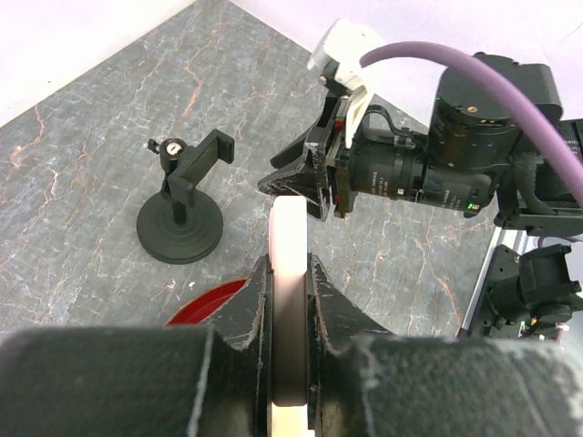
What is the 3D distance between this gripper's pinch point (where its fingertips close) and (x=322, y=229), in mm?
393

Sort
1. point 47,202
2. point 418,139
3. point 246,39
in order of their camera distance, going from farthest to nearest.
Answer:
1. point 246,39
2. point 47,202
3. point 418,139

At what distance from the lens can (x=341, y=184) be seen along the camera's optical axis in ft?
0.962

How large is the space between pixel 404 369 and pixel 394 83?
0.749 meters

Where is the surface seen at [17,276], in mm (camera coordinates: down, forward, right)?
(67, 419, -331)

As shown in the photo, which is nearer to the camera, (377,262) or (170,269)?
(170,269)

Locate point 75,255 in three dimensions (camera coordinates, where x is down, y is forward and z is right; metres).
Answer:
(0.045, 0.443, -0.278)

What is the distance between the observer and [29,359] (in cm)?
3.3

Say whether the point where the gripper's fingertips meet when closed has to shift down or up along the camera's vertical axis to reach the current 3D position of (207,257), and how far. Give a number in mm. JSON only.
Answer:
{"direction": "down", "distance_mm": 32}

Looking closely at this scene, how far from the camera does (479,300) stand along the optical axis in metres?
0.544

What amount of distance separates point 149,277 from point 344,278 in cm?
26.4

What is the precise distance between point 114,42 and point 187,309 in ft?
1.597

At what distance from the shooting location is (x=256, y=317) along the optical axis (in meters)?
0.087

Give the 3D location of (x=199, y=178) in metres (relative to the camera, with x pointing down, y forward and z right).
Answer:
(-0.039, 0.337, -0.092)

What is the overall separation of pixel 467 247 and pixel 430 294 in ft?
0.393

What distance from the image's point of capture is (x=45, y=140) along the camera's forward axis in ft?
1.636

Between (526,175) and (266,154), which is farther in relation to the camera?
(266,154)

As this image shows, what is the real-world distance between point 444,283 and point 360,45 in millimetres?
421

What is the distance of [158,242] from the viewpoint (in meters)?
0.459

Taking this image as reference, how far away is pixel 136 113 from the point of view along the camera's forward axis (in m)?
0.553

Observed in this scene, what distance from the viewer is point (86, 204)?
0.474 metres

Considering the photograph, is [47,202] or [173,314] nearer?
[173,314]

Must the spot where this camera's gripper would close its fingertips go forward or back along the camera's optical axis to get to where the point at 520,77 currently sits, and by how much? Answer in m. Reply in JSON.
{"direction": "forward", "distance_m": 0.060}

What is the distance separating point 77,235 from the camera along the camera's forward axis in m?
0.455

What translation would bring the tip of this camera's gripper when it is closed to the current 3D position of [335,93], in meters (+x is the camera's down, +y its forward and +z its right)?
(-0.105, 0.094, 0.028)

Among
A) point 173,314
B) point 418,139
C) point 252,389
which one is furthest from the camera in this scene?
point 173,314

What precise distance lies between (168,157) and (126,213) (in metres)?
0.193
